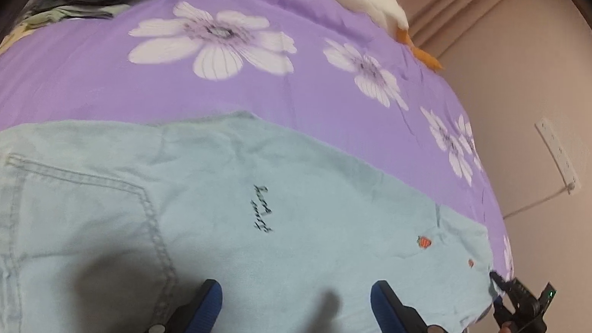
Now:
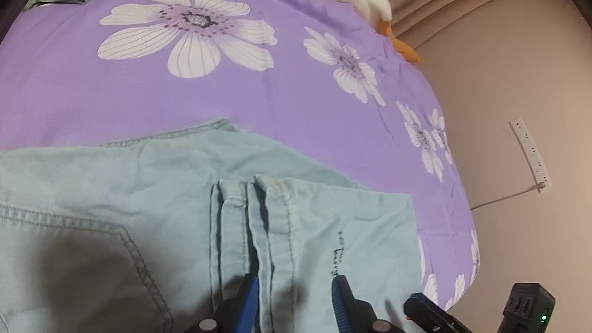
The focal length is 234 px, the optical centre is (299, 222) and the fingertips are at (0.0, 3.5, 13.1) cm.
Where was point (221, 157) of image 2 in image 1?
[241, 139]
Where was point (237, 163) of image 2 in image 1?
[256, 145]
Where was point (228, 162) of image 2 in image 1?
[247, 144]
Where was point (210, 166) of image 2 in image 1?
[230, 146]
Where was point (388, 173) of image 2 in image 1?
[413, 171]
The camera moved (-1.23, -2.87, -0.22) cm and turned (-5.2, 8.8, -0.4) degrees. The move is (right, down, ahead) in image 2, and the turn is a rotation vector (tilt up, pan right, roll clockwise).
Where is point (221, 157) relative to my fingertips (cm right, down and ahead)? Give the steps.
In image 1: (241, 139)
Lens distortion: small
Corrected for the turn = (241, 139) rotated by (5.2, -8.8, 0.4) degrees = (199, 108)
Shift in y = 108 − 157 = -49 px
Pixels from centre = 108 − 222 = -114 px
Depth = (focal length × move down − pixels from centre × move ahead) ÷ shift = (234 × (-2.87) − (-114) × (-0.22)) ÷ (-49) = (-671.58 − 25.08) ÷ (-49) = -696.66 ÷ (-49) = 14.2 cm
Right of the camera ≈ -5.0 cm
Down from the camera ≈ -4.2 cm
Offset = (right, down, depth) − fingertips = (-5.0, -4.2, 14.2) − (0.0, 3.5, 13.1) = (-5.0, -7.7, 1.1) cm
Would closing now pinch that exact spot? no
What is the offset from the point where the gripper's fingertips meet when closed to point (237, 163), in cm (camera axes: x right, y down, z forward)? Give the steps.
In image 1: (256, 145)
Lens distortion: small
Corrected for the turn = (256, 145) rotated by (5.2, -8.8, 0.4) degrees = (216, 116)
Shift in y = 116 − 163 = -47 px
Pixels from centre = 116 − 222 = -106 px
Depth = (focal length × move down − pixels from centre × move ahead) ÷ shift = (234 × (-2.87) − (-106) × (-0.22)) ÷ (-47) = (-671.58 − 23.32) ÷ (-47) = -694.9 ÷ (-47) = 14.8 cm
Right of the camera ≈ -4.1 cm
Down from the camera ≈ -3.9 cm
Offset = (right, down, depth) − fingertips = (-4.1, -3.9, 14.8) − (0.0, 3.5, 13.1) = (-4.1, -7.4, 1.7) cm
Would closing now pinch that exact spot? no
